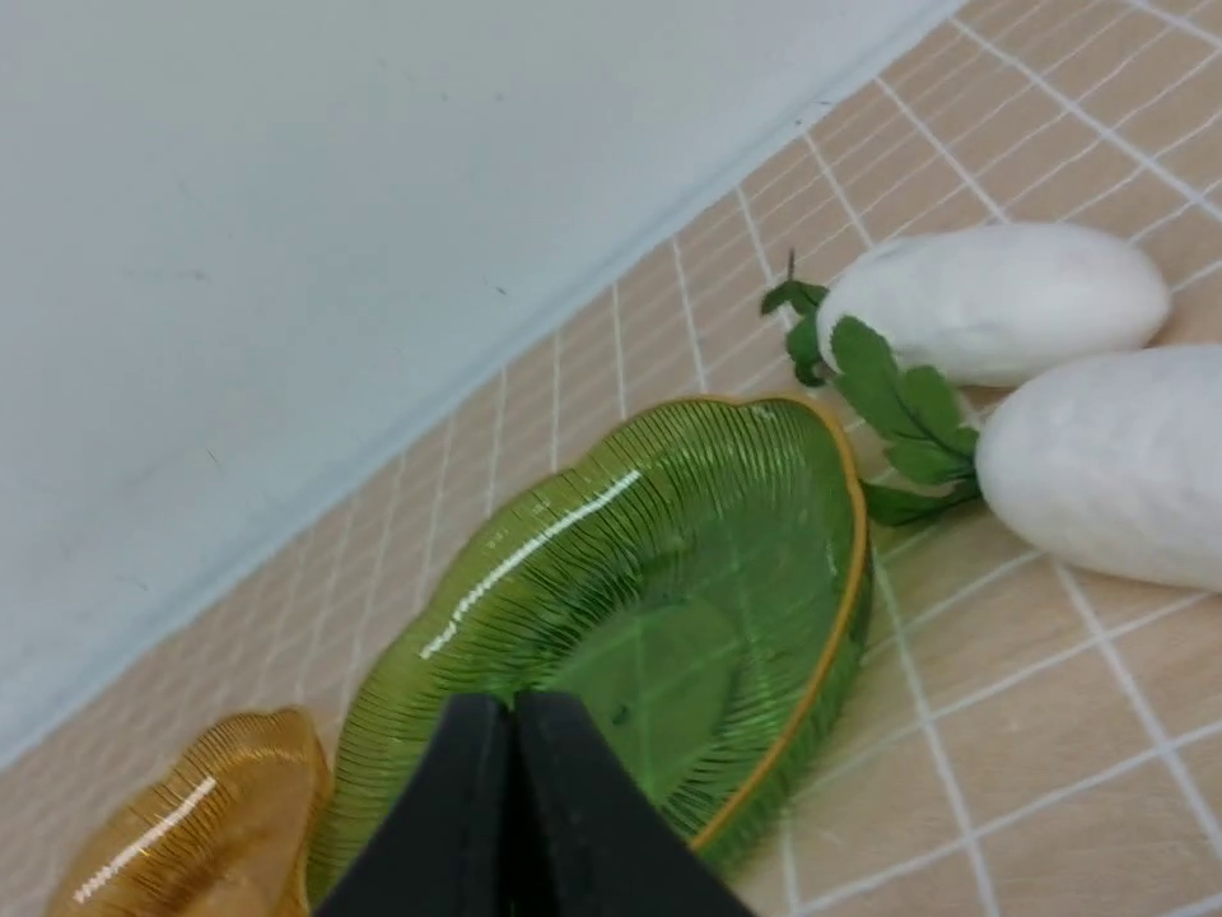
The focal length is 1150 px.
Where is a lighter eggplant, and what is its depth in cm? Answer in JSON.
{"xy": [1119, 454], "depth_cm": 30.8}
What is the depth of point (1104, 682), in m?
0.317
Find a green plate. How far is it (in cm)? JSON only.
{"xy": [656, 587], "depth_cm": 47.2}
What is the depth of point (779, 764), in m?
0.339
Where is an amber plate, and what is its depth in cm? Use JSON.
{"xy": [197, 851], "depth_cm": 56.4}
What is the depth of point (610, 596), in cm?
48.5
